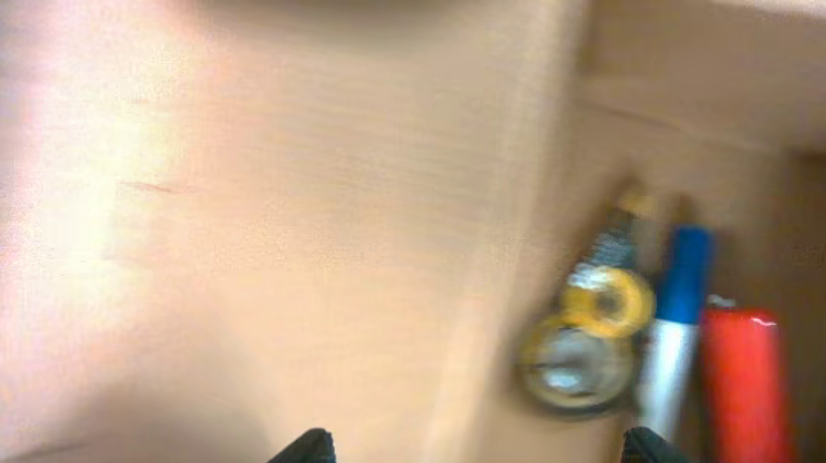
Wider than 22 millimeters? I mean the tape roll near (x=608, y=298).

yes

